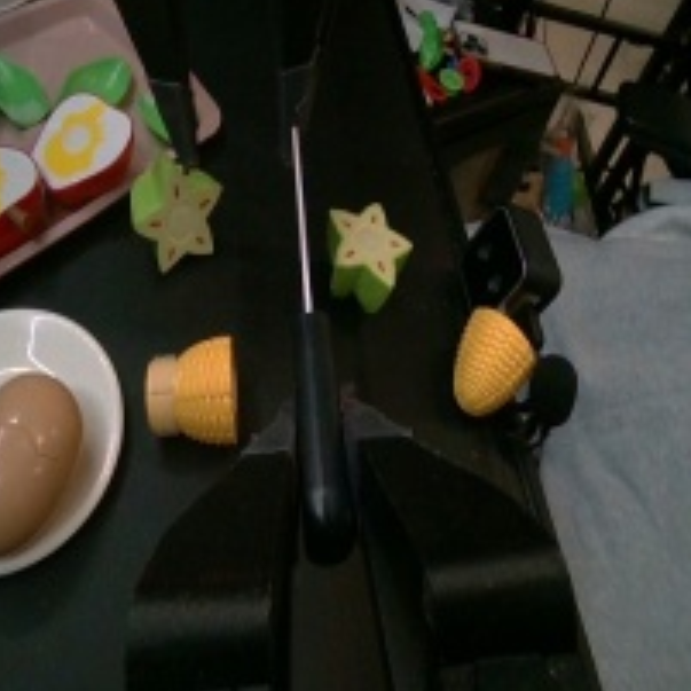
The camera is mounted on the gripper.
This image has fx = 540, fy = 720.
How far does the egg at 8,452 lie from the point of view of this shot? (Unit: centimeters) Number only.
19.9

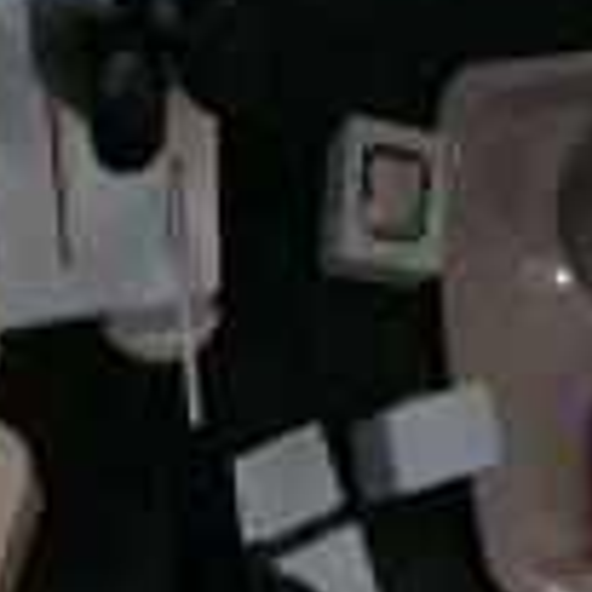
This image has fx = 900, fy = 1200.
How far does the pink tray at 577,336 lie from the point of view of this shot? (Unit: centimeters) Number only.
35.7

